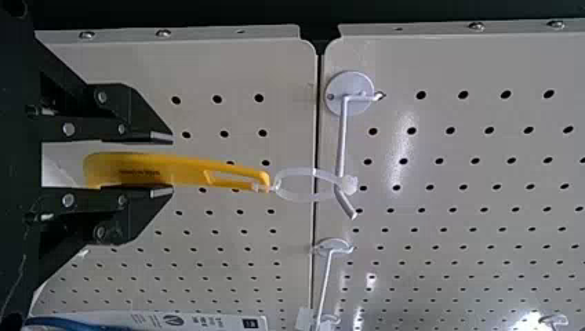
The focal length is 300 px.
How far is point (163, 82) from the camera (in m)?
0.20
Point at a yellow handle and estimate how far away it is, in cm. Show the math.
Position in the image: (119, 168)
Edges: (84, 169), (266, 173)
Size in the image = √((266 - 84)² + (173 - 169)²) = 182 px
Real size ≈ 9.0 cm
Distance from the camera = focal length × real size / size in the image = 300 × 9.0 / 182 = 14.8 cm
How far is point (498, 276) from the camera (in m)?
0.34
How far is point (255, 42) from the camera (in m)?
0.18
